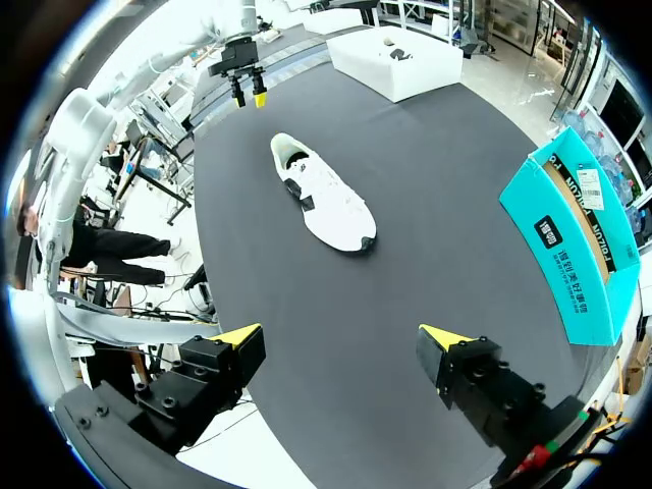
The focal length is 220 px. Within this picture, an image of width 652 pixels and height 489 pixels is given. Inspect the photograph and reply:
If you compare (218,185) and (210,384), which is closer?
(210,384)

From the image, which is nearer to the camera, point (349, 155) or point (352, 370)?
point (352, 370)

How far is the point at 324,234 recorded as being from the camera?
0.391m

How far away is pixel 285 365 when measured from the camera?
37.1cm

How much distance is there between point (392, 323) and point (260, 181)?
0.460 metres

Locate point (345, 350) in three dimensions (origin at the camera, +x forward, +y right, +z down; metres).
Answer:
(0.357, 0.008, 0.181)

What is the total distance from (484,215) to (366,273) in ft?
0.898

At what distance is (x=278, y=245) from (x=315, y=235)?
0.085 metres

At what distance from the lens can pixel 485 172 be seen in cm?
38.7

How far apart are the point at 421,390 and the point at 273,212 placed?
0.484 metres

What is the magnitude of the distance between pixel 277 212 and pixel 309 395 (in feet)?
1.311

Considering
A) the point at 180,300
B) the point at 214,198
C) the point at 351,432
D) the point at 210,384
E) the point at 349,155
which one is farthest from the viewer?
the point at 180,300

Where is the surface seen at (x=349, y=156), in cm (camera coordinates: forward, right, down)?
(47.0, 2.0, -22.3)

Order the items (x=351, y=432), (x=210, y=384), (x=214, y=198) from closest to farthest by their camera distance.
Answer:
(x=210, y=384), (x=351, y=432), (x=214, y=198)

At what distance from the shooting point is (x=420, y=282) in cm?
36.2

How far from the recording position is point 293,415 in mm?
337

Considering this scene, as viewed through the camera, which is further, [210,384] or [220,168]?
[220,168]

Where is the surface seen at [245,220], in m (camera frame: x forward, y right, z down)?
(0.487, -0.238, -0.074)

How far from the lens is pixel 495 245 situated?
1.129ft

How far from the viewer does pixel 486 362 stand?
6.2 centimetres

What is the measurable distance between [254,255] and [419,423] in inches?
19.45

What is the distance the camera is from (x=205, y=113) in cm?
86.1

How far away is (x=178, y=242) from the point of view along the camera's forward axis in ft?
5.243
